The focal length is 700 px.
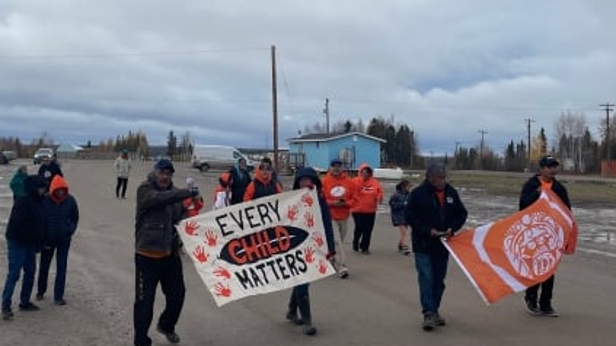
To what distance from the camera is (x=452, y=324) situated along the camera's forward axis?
7.61m

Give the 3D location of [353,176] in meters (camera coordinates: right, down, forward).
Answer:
(0.90, 0.08, 13.97)

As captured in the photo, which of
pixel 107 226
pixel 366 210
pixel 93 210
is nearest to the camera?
pixel 366 210

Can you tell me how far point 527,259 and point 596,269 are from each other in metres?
4.46

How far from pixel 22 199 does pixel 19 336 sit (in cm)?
172

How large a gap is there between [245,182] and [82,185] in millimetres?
27915

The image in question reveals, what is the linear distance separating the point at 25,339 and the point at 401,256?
7618mm

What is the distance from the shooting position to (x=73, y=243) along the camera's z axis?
14.6 m

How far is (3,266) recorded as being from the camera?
38.1 ft

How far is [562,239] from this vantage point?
8.24 m

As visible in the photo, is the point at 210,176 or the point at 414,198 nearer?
the point at 414,198

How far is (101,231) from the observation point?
16.8m

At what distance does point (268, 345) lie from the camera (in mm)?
6866

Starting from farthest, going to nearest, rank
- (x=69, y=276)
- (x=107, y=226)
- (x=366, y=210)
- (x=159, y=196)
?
(x=107, y=226), (x=366, y=210), (x=69, y=276), (x=159, y=196)

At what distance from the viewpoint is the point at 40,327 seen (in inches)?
297

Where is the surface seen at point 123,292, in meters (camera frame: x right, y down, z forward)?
(-2.54, 1.65, 9.56)

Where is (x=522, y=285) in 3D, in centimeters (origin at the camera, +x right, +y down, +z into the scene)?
(246, 130, 798)

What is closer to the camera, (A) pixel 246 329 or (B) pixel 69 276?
(A) pixel 246 329

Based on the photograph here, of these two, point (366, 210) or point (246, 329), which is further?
point (366, 210)

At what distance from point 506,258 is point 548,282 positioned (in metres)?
0.56

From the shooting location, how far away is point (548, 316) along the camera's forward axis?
803 cm

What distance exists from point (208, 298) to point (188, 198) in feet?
9.54

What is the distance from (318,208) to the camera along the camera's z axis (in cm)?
768
